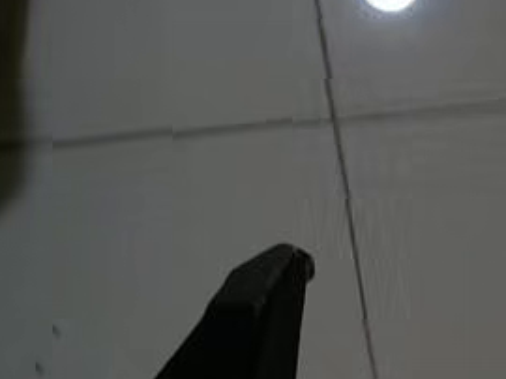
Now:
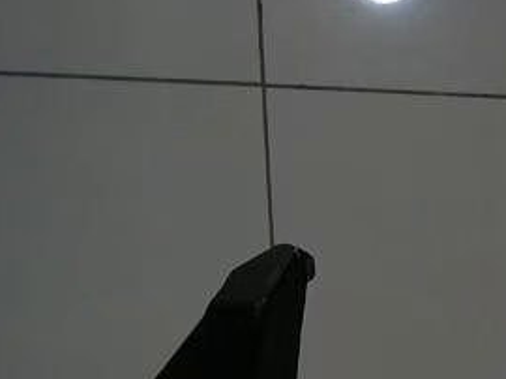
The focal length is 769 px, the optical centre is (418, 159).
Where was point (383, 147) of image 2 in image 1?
[462, 165]
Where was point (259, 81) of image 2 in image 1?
[330, 116]
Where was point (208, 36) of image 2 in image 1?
[275, 76]
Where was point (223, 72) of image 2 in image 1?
[294, 110]
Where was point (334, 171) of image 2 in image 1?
[415, 195]
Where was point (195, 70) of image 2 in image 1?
[266, 111]
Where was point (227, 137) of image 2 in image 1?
[304, 174]
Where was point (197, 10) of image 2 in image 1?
[262, 51]
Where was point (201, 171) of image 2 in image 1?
[281, 210]
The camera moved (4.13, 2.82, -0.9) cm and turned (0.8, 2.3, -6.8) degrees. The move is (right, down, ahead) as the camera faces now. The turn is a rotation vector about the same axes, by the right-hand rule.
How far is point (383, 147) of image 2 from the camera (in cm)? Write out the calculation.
In image 1: (462, 165)
Lens distortion: small
Without the rotation = (462, 165) rotated by (-0.8, -2.3, 6.8) degrees = (430, 179)
Disparity in x = 430 - 383 = 47 px
Pixels from centre = 430 - 418 = 12 px
Depth = (focal length * move right - pixels from centre * move ahead) / disparity = (769 * 4.13 - 12 * (-0.9)) / 47 = (3175.97 - (-10.8)) / 47 = 3186.77 / 47 = 67.8 cm
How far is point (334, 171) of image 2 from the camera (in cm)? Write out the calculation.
In image 1: (415, 195)
Lens distortion: small
Without the rotation = (415, 195) rotated by (-0.8, -2.3, 6.8) degrees = (379, 203)
Disparity in x = 379 - 334 = 45 px
Pixels from centre = 379 - 418 = -39 px
Depth = (focal length * move right - pixels from centre * move ahead) / disparity = (769 * 4.13 - (-39) * (-0.9)) / 45 = (3175.97 - 35.1) / 45 = 3140.87 / 45 = 69.8 cm
